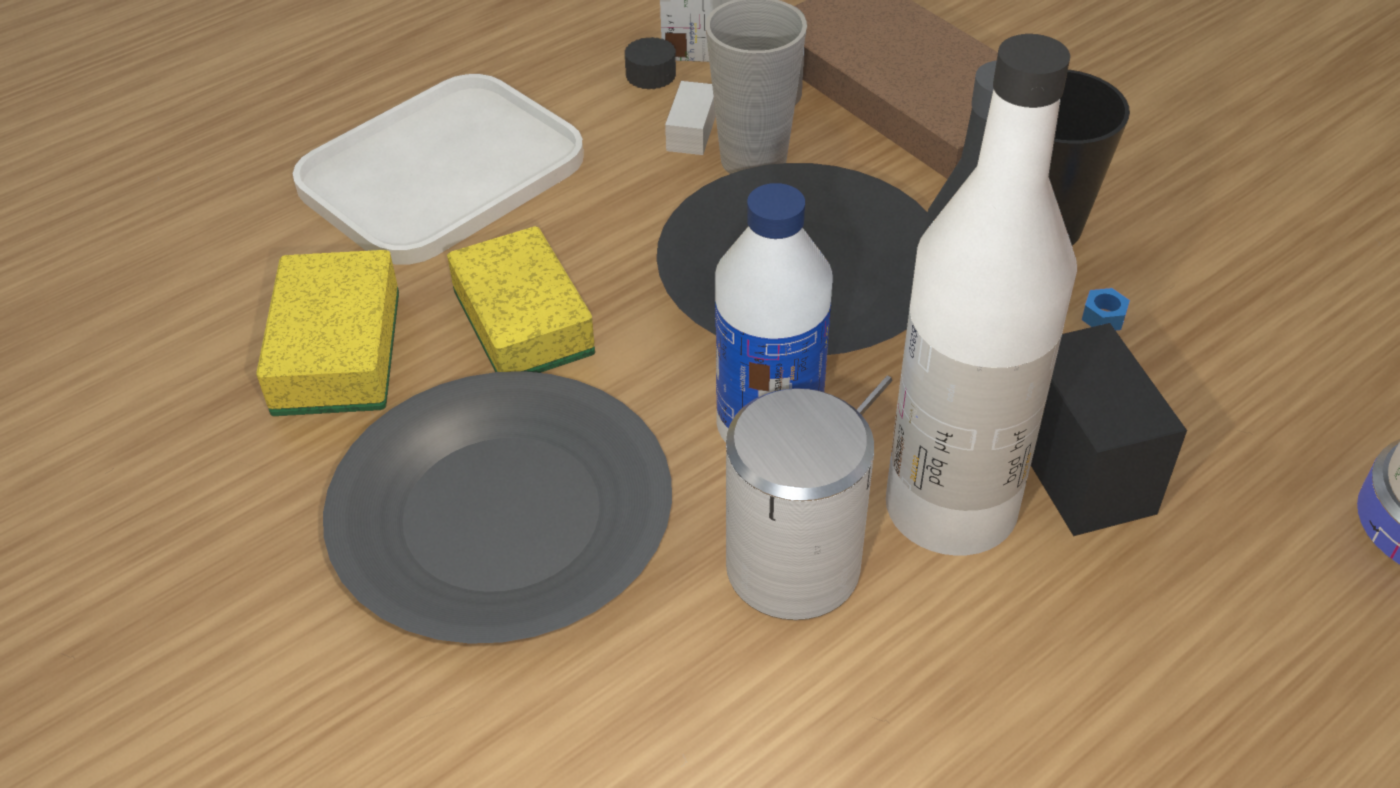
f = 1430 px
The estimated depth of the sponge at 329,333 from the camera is 87 centimetres.
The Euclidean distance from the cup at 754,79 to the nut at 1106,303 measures 27 centimetres.
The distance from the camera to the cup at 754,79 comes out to 95 centimetres.
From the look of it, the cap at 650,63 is 109 centimetres from the camera.
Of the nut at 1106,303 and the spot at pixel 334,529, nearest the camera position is the spot at pixel 334,529.
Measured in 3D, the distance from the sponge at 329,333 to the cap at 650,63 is 36 centimetres.
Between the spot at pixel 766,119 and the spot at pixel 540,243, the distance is 18 centimetres.
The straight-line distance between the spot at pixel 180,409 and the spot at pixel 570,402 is 24 centimetres.
